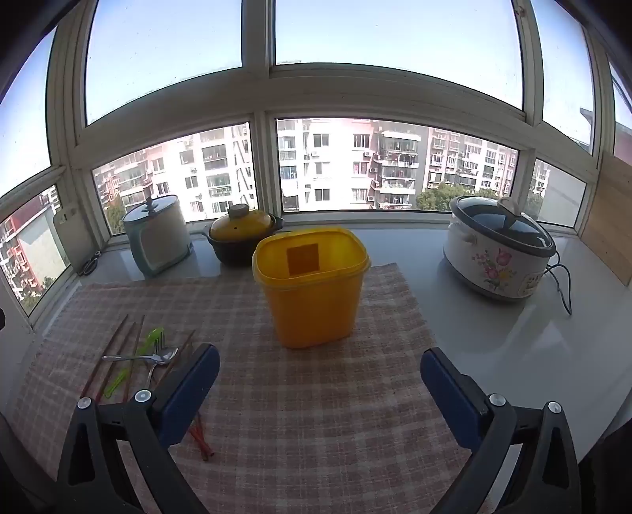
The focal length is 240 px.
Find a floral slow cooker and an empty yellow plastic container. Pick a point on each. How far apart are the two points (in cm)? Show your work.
Floral slow cooker: pixel (497, 253), depth ≈ 35.6 cm
Empty yellow plastic container: pixel (312, 285), depth ≈ 27.5 cm
Difference in the image plane ≈ 33.9 cm
Depth difference = 35.6 - 27.5 = 8.1 cm
Straight-line distance = sqrt(difference in the image plane^2 + depth difference^2) = sqrt(33.9^2 + 8.1^2) = 34.9 cm
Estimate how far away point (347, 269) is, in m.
0.277
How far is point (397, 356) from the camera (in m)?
0.338
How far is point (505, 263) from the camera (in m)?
0.353
